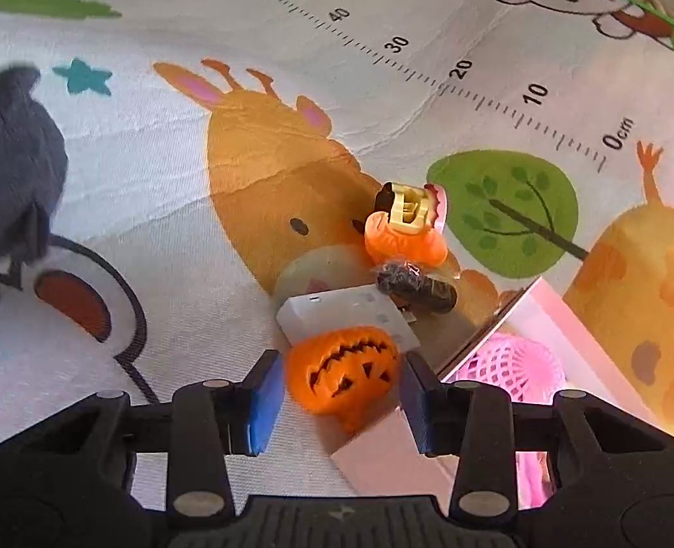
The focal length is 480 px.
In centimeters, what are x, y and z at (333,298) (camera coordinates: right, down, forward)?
(-0.2, 1.3, 26.5)

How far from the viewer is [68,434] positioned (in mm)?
77

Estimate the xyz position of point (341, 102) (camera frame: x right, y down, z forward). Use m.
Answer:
(0.004, -0.188, 0.511)

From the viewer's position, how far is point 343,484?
210mm

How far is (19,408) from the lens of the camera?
14.8 centimetres

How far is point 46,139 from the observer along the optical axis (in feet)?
0.486

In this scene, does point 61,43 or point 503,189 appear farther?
point 503,189

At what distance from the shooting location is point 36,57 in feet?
0.834

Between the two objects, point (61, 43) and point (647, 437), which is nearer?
point (647, 437)

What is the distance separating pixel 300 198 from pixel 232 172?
0.180 feet

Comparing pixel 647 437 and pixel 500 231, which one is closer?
pixel 647 437

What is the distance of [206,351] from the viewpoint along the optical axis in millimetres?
218

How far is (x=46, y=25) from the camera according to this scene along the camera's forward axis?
0.298 m

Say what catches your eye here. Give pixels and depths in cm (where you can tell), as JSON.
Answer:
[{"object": "white block", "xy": [341, 313], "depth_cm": 26.0}, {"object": "orange pumpkin", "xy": [341, 375], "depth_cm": 21.6}, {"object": "pink net toy", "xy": [497, 362]}]

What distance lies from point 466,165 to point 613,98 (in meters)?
0.191

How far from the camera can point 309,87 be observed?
1.577 feet

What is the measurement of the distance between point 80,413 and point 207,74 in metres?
0.346

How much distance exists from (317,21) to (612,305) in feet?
1.663
